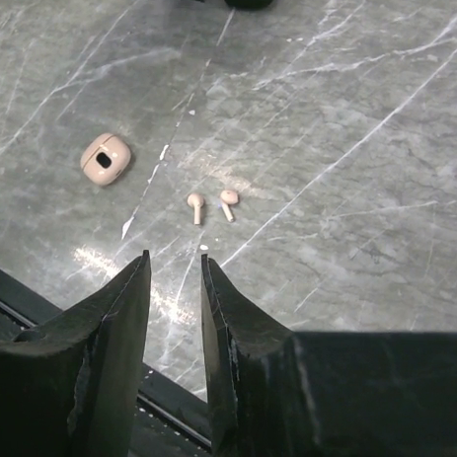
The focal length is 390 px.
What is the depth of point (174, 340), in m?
0.391
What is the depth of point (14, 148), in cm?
46.7
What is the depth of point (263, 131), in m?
0.389
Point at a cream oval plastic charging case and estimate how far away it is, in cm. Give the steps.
Position in the image: (105, 160)
Opposite edges: (88, 176), (122, 142)
Size in pixels = sqrt((122 - 88)**2 + (176 - 142)**2) = 48 px
Actual size ~ 5.2 cm
Distance from the camera = focal length * actual size / size in pixels = 390 * 5.2 / 48 = 42.2 cm
